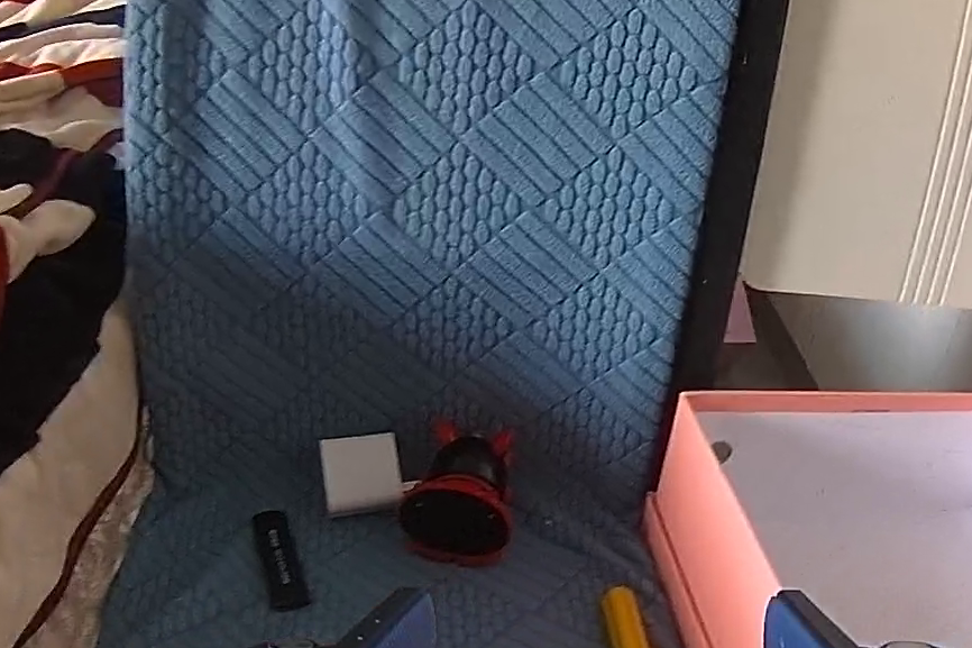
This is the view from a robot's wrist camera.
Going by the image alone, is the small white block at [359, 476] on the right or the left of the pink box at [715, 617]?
left
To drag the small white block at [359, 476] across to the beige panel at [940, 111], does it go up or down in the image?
up
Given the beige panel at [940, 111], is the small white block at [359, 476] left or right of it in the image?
left
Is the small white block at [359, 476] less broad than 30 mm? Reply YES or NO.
NO
